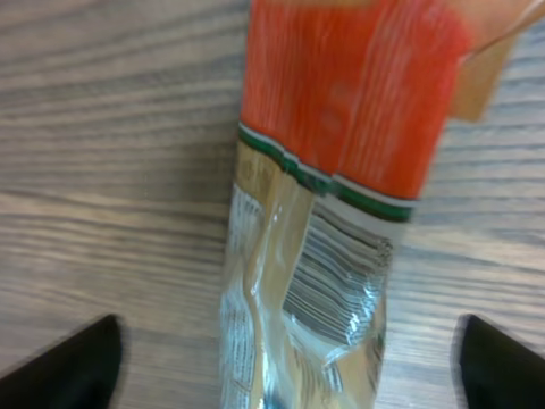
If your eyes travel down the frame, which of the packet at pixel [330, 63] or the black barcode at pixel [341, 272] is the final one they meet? The black barcode
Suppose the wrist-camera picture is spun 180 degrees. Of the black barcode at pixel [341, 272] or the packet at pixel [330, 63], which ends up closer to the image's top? The black barcode
